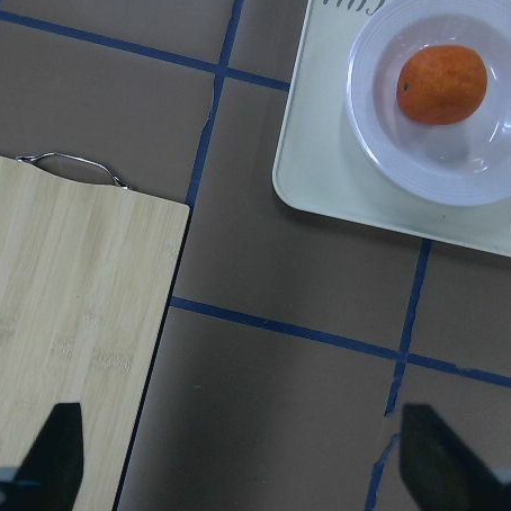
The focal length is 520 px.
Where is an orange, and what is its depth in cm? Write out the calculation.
Pixel: (439, 84)
Edges: (442, 45), (442, 124)
Apparent size = 124 - 45 = 79 px
True size ≈ 7.3 cm
Depth = focal length × true size / apparent size = 520 × 7.3 / 79 = 48.1 cm
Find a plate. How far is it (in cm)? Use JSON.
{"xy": [489, 168], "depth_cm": 53.4}
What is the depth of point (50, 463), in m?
0.117
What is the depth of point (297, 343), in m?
0.511
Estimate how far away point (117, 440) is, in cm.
49.2
